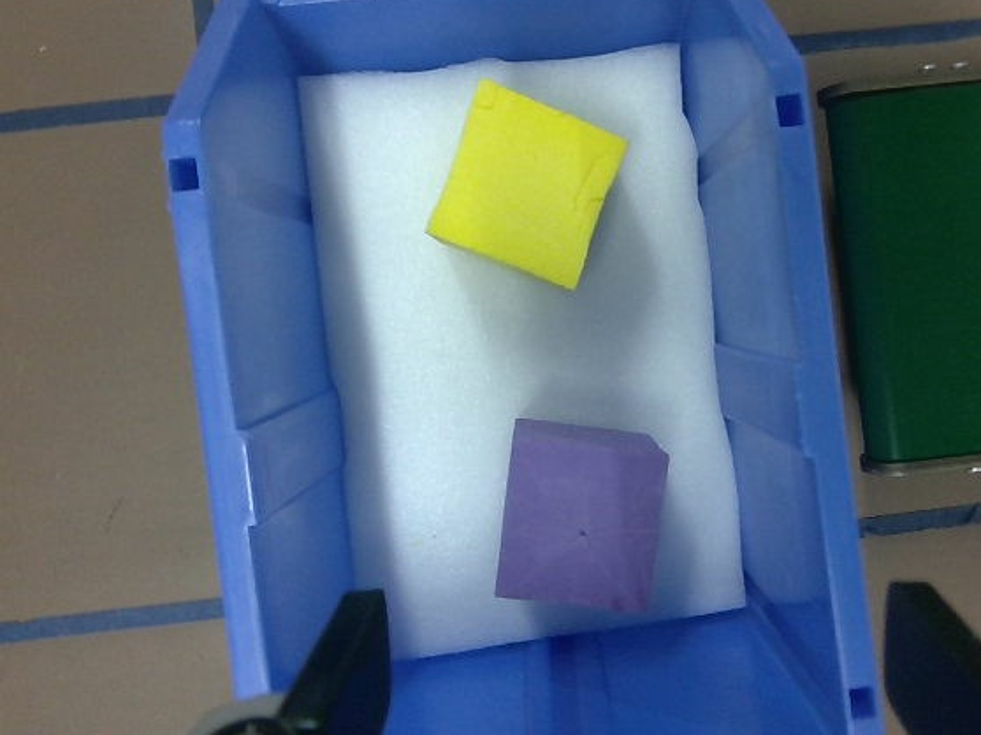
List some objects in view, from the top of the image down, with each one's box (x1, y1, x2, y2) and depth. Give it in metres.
1. white foam sheet: [301, 46, 744, 658]; 0.358 m
2. yellow cube: [427, 79, 628, 290]; 0.298 m
3. purple cube: [496, 418, 668, 612]; 0.301 m

